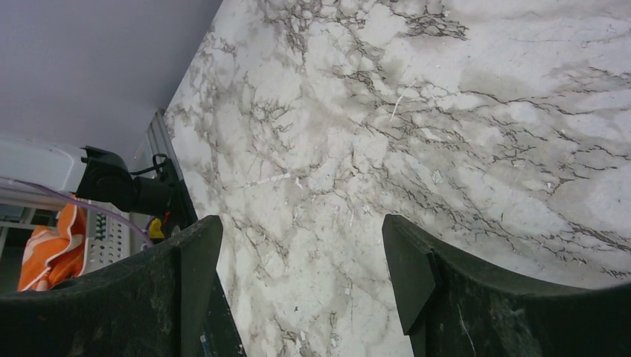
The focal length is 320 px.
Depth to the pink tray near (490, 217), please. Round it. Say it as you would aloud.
Pink tray not visible.
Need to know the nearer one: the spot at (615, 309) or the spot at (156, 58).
The spot at (615, 309).
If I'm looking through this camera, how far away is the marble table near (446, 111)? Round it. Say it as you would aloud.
Twenty-six centimetres.
